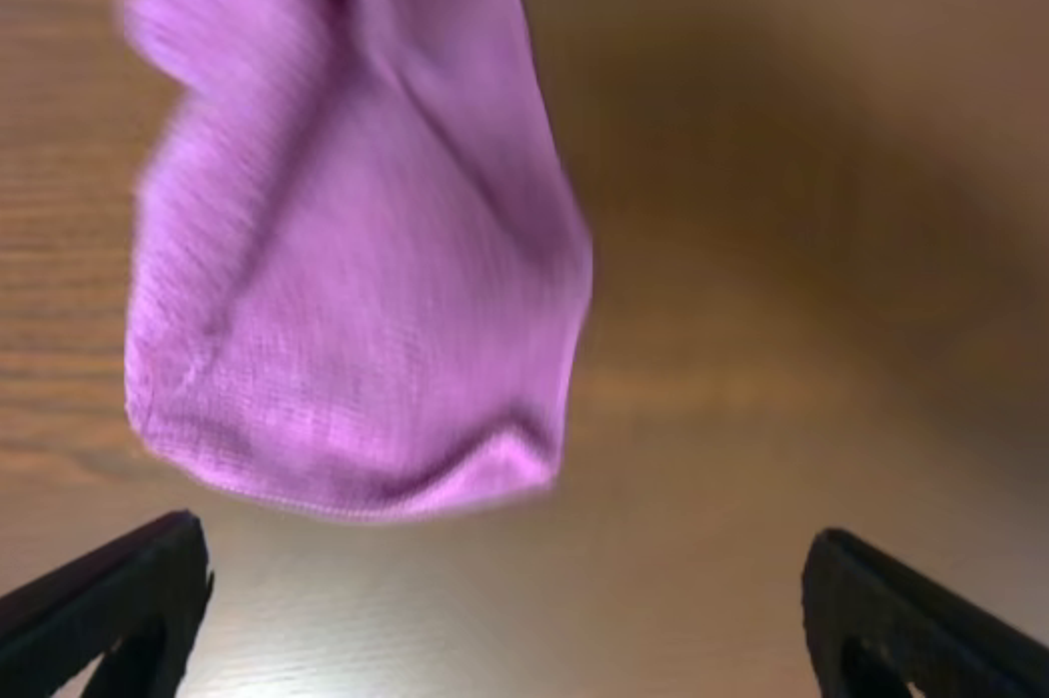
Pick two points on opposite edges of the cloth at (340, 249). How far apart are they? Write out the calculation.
True size: about 17.4 cm
Edge pixels: (134, 250), (588, 248)
Size in pixels = sqrt((588 - 134)^2 + (250 - 248)^2) = 454 px
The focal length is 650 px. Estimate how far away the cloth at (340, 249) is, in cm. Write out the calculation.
Distance = focal length * true size / size in pixels = 650 * 17.4 / 454 = 24.9 cm
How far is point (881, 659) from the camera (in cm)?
7.9
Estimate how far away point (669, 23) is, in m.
0.28
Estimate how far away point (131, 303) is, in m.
0.25
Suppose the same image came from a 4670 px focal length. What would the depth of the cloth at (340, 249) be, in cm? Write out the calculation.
Distance = focal length * true size / size in pixels = 4670 * 17.4 / 454 = 179.0 cm
